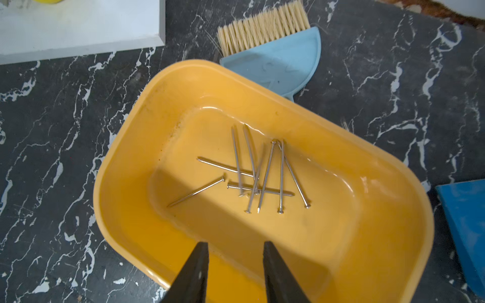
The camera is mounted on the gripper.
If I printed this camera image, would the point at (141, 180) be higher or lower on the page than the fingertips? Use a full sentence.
In the camera image, the point at (141, 180) appears higher than the fingertips.

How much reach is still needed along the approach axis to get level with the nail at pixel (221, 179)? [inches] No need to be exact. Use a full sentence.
Along where the gripper points, the separation between its tips and the nail at pixel (221, 179) is 4 inches.

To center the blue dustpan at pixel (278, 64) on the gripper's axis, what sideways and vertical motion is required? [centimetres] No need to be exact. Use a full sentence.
Aligning the claw with the blue dustpan at pixel (278, 64) in the gripper frame takes 5 centimetres to the right and 9 centimetres up.

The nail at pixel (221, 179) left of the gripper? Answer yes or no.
Yes

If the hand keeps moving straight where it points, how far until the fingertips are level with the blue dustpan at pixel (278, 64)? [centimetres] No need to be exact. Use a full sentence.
Only counting the approach direction, the blue dustpan at pixel (278, 64) is forward of the fingertip plane by 17 centimetres.

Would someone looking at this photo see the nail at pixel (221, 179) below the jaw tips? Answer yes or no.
No.

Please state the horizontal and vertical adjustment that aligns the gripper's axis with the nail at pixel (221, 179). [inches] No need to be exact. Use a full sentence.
The alignment correction needed for the nail at pixel (221, 179) in the gripper frame is 1 inch to the left and 1 inch down.

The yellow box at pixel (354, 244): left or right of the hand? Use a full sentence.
For alignment with the yellow box at pixel (354, 244), the direction of travel is right.

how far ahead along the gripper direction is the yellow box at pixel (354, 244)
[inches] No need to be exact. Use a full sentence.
For the fingertips to be even with the yellow box at pixel (354, 244), the arm must advance 2 inches.

